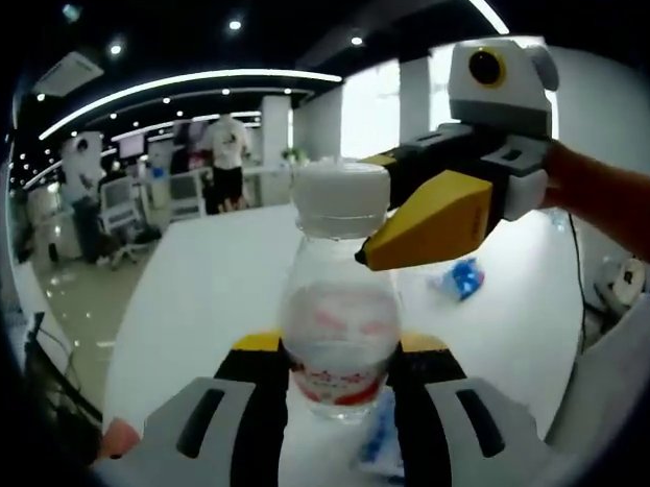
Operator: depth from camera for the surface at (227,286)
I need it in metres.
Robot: 0.44m
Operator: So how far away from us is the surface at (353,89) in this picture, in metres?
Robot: 3.68m
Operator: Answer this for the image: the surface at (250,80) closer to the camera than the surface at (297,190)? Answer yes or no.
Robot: No
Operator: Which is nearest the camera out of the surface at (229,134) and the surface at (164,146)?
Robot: The surface at (229,134)
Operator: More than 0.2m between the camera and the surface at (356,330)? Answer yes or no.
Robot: No
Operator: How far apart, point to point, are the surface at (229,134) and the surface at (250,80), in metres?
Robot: 2.83m
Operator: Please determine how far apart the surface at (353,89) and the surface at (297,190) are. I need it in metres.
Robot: 4.79m
